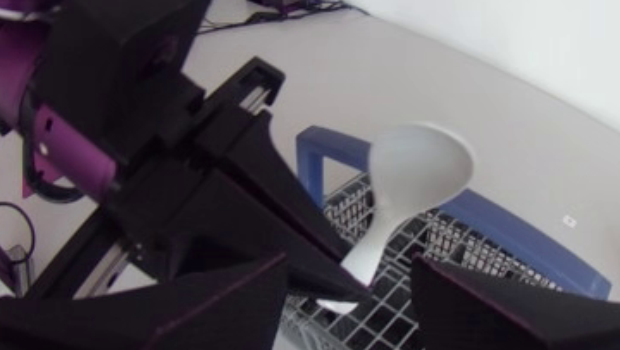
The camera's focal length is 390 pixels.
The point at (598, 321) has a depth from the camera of 0.050m.
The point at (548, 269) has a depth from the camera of 0.155m.
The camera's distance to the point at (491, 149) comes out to 0.533m.
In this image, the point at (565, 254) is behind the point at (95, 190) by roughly 0.031m.
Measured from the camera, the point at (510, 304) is 0.068m away.
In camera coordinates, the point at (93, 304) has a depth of 0.067m.
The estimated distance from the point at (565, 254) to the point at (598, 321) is 0.130m.
